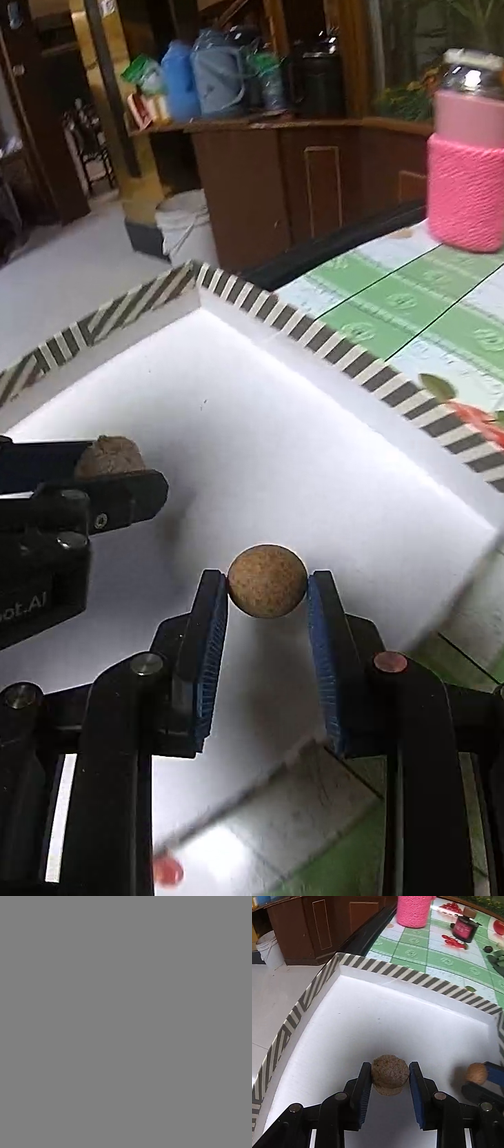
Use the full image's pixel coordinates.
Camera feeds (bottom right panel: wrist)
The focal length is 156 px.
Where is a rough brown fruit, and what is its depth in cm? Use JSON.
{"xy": [389, 1076], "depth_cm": 10.7}
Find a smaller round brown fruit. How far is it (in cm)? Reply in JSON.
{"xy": [476, 1073], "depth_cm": 11.4}
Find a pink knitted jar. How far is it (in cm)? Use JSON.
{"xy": [414, 899], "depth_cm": 24.5}
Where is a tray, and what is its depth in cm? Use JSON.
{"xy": [387, 972], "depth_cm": 17.7}
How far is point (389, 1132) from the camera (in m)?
0.115
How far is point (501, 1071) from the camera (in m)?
0.105
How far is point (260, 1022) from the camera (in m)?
0.959
